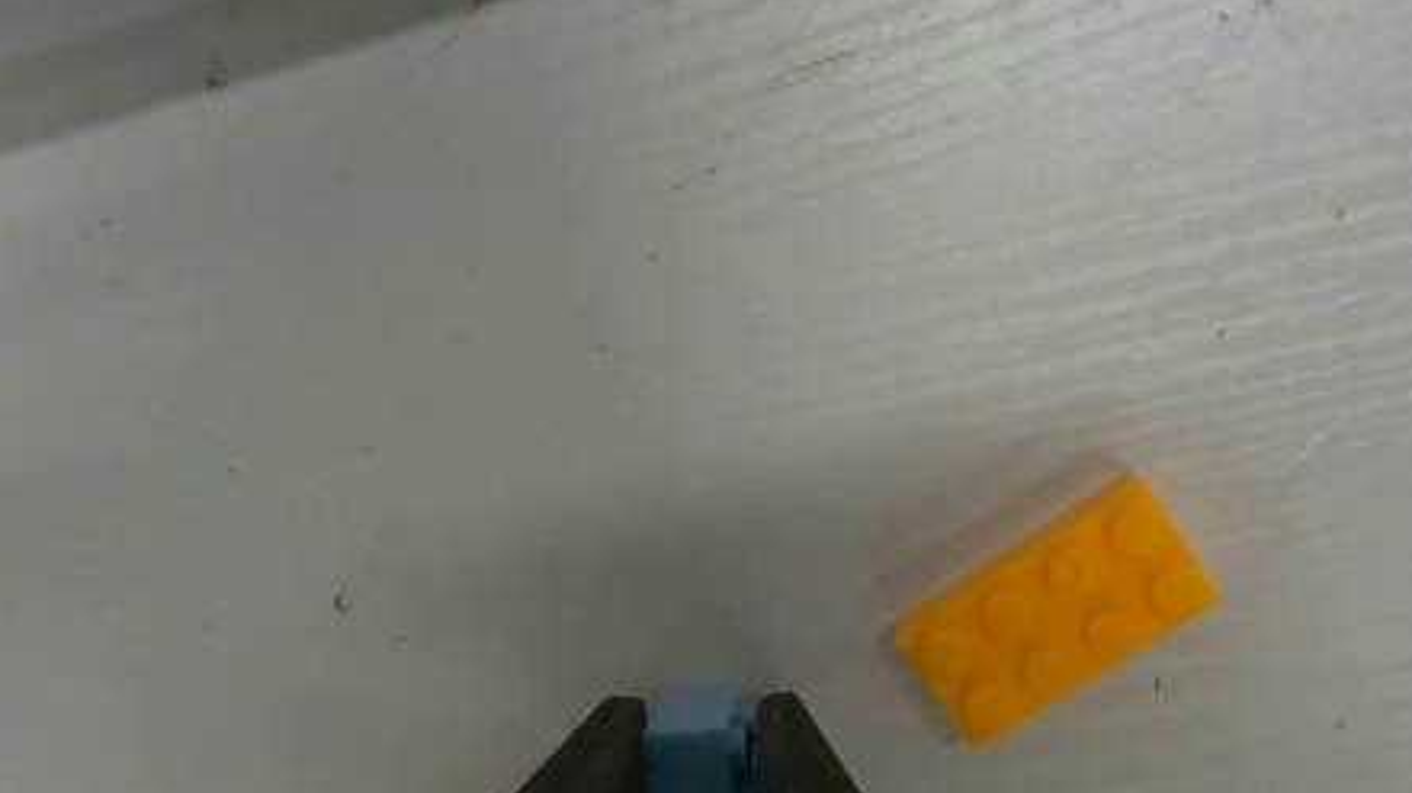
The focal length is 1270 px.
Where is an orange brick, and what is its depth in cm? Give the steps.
Position in the image: (1108, 579)
Edge pixels: (933, 692), (1178, 534)
Size in the image = √((1178 − 933)² + (692 − 534)²) = 292 px
True size ≈ 3.2 cm
Depth = focal length × true size / size in the image = 1270 × 3.2 / 292 = 13.9 cm
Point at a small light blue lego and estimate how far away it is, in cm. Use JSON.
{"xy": [694, 743], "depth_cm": 13.8}
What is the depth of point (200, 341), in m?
0.153
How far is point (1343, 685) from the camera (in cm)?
14.6
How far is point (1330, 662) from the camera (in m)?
0.145
